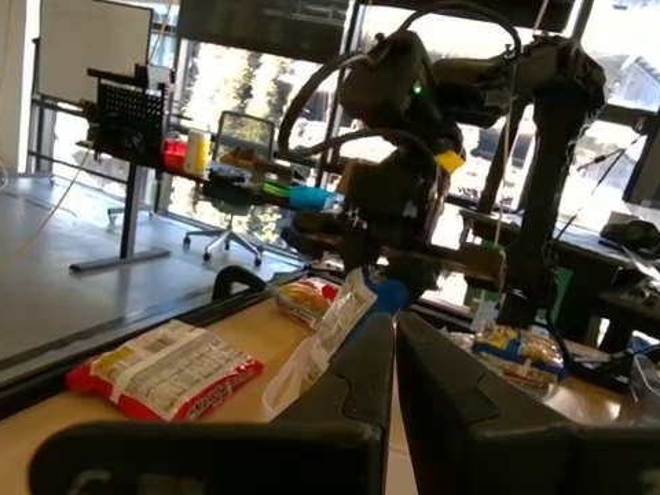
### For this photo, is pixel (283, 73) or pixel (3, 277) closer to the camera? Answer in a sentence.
In this photo, of pixel (283, 73) and pixel (3, 277), the one closer to the camera is pixel (3, 277).

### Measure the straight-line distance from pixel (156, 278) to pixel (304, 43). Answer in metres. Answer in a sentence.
The estimated distance from pixel (304, 43) to pixel (156, 278) is 2.01 m.

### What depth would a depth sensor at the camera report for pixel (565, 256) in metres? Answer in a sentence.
The camera sees pixel (565, 256) at a depth of 1.04 m.

